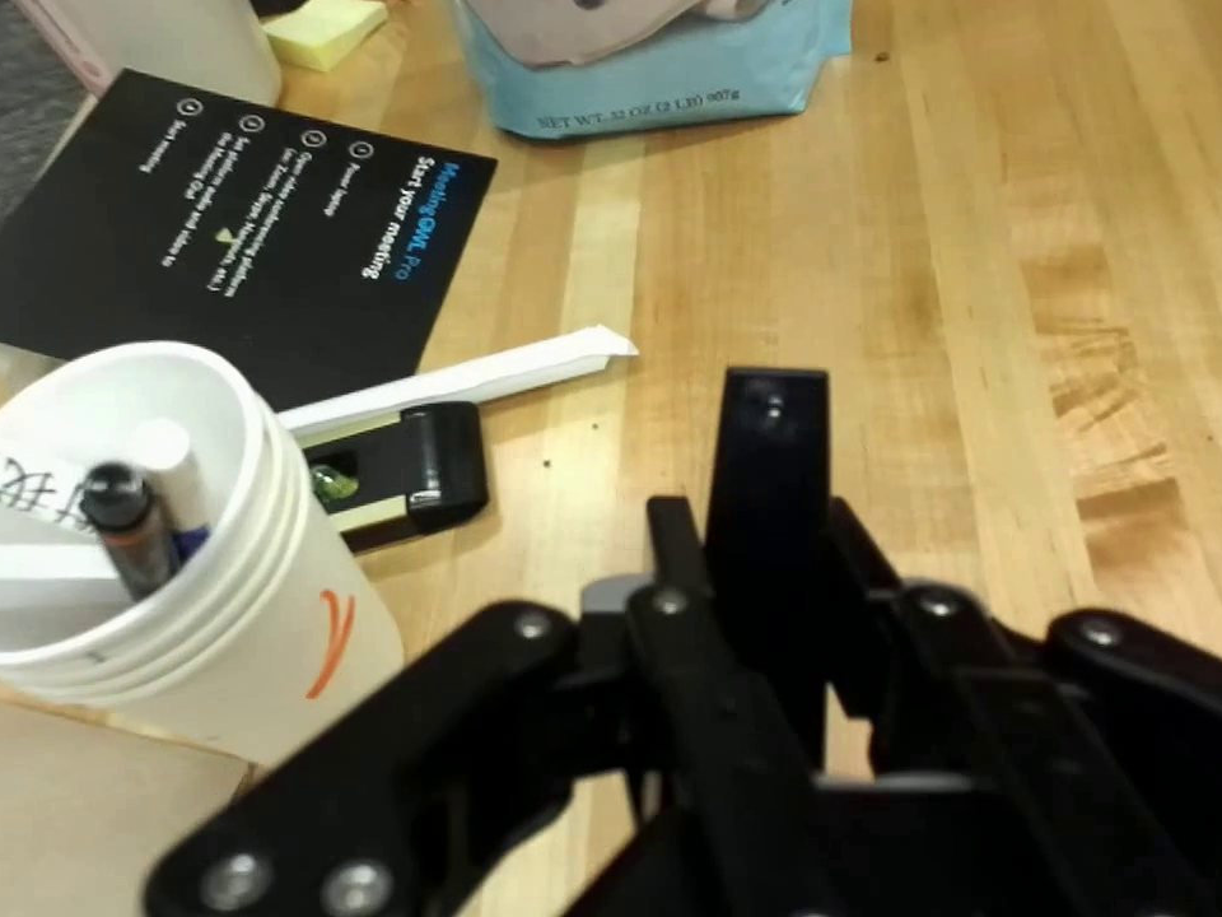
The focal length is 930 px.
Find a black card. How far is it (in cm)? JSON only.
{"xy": [279, 254], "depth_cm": 37.9}
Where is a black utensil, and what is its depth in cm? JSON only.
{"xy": [773, 434], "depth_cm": 15.2}
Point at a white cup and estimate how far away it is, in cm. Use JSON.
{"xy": [316, 636], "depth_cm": 22.7}
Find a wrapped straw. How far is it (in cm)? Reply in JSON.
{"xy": [484, 373], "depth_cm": 32.6}
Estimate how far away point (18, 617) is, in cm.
19.7
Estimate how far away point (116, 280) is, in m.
0.361
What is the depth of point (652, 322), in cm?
34.6
